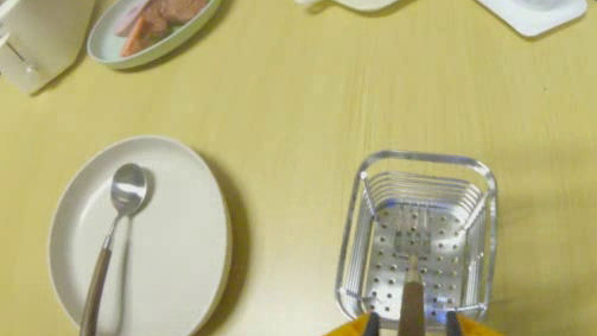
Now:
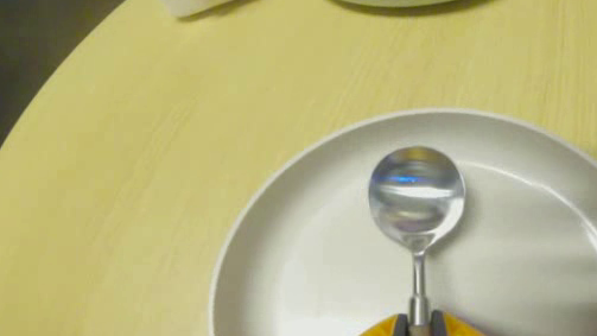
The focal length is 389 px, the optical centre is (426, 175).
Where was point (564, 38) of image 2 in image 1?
[235, 60]
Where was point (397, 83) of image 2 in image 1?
[133, 122]
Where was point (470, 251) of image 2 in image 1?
[153, 215]
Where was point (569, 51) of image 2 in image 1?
[235, 70]
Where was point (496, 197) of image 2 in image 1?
[165, 183]
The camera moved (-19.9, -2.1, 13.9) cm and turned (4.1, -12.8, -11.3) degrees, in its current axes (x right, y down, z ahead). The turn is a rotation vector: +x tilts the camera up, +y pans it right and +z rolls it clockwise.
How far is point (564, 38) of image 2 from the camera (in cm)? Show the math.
Same point in image 1: (235, 60)
Lens distortion: too large to triangulate
Depth by eye ≈ 27.7 cm
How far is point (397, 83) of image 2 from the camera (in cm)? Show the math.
Same point in image 1: (133, 122)
Lens distortion: too large to triangulate
Depth by eye ≈ 25.9 cm
